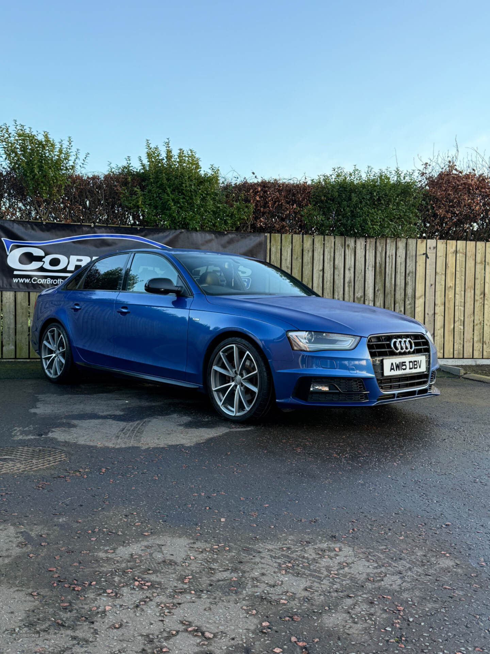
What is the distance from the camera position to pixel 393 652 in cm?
213

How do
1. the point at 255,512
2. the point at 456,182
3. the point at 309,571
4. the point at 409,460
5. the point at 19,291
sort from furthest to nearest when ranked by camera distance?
the point at 456,182 → the point at 19,291 → the point at 409,460 → the point at 255,512 → the point at 309,571

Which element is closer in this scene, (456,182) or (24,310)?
(24,310)

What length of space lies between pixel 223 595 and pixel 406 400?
134 inches

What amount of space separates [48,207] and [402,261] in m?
6.15

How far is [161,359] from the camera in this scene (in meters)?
6.20

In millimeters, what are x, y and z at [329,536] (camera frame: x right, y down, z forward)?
(413, 1028, 3125)

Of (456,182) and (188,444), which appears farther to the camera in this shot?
(456,182)

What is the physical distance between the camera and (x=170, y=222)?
35.6ft

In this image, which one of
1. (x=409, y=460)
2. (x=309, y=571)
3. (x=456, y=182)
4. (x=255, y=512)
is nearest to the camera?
(x=309, y=571)

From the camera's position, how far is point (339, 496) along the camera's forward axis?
3.72 m

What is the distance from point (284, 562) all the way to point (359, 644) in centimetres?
67

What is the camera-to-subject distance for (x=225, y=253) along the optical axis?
283 inches

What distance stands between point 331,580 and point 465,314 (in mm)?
8860

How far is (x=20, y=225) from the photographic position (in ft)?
31.9

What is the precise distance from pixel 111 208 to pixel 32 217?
4.52 feet

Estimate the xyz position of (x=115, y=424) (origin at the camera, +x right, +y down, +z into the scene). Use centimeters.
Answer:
(-112, 84, 549)

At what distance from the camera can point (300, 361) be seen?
5.15 metres

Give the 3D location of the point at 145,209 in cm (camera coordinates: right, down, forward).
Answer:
(-172, -201, 1096)

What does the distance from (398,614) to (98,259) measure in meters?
6.02

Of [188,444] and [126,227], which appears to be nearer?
[188,444]

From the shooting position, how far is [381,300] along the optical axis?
35.0ft

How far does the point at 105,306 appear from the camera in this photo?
695 cm
